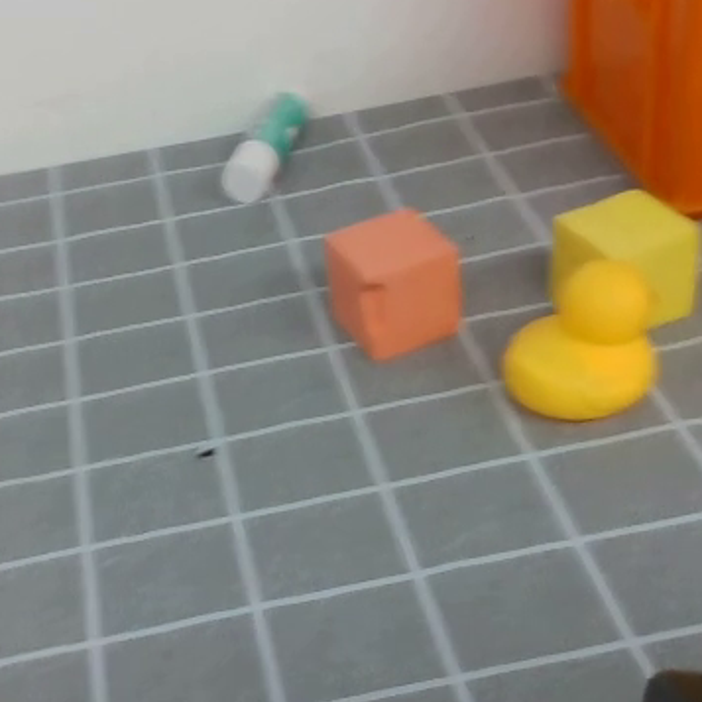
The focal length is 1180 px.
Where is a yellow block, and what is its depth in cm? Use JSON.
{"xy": [634, 227], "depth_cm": 40.6}
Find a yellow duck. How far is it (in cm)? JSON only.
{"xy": [581, 362], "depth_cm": 37.9}
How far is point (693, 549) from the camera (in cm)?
34.2
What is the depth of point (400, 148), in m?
0.545
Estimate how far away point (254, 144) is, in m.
0.526
